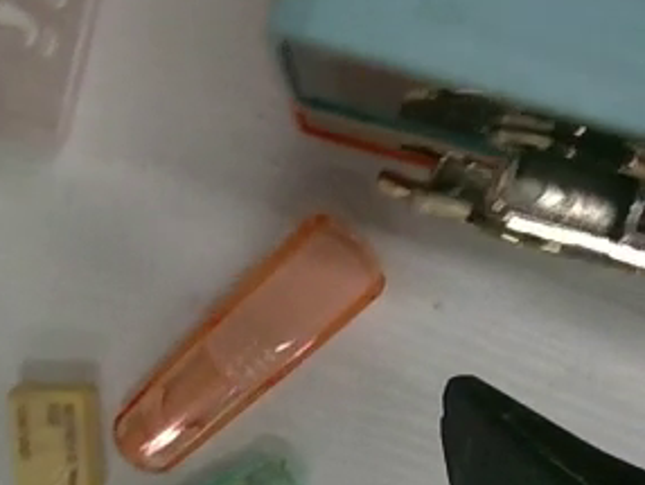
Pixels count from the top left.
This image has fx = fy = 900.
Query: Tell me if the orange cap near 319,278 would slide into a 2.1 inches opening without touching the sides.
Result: yes
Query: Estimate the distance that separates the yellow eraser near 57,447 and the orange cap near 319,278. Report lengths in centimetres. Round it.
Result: The distance is about 8 centimetres.
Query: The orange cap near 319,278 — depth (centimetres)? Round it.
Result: 22 centimetres.
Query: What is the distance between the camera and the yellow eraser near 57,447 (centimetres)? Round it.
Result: It's 24 centimetres away.
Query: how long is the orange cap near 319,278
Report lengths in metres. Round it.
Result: close to 0.08 metres
